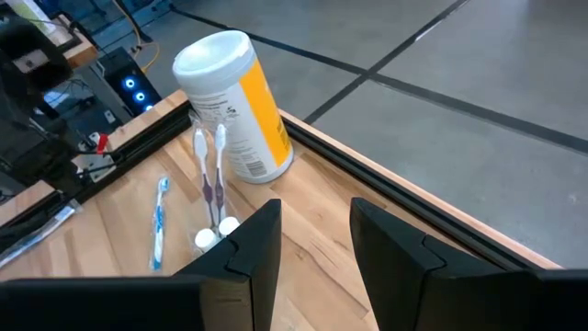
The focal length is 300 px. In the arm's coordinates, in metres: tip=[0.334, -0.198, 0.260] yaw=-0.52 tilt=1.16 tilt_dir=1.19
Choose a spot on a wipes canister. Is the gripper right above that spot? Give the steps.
Wipes canister: at (234, 101)
Going straight down, the gripper lands: below the picture
Gap right in the picture ≈ -0.115 m
Gap up in the picture ≈ 0.256 m
Picture right, in the arm's axes = (cos(yaw), sin(yaw)) = (cos(-0.52), sin(-0.52)) = (0.868, -0.497)
Picture up, in the arm's axes = (-sin(yaw), cos(yaw)) = (0.497, 0.868)
Move = gap right × picture right + gap up × picture up = -0.115 × (0.868, -0.497) + 0.256 × (0.497, 0.868) = (0.027, 0.279) m
New position = tip + move = (0.334, -0.198) + (0.027, 0.279) = (0.361, 0.081) m
Length of the move = √(0.027² + 0.279²) = 0.280 m
Lined up (within 0.02 m)? 0.280 ≥ 0.02, so no
